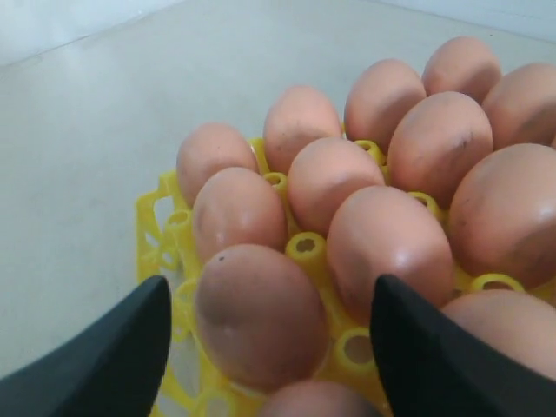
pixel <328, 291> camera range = 6.0 inches
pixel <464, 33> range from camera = 16.3 inches
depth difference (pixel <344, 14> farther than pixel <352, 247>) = 15.5 inches
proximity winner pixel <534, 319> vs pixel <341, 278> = pixel <534, 319>
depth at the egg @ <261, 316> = 4.9 inches
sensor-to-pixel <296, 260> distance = 6.1 inches
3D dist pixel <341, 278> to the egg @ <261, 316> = 1.3 inches
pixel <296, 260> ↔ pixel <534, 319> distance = 2.9 inches
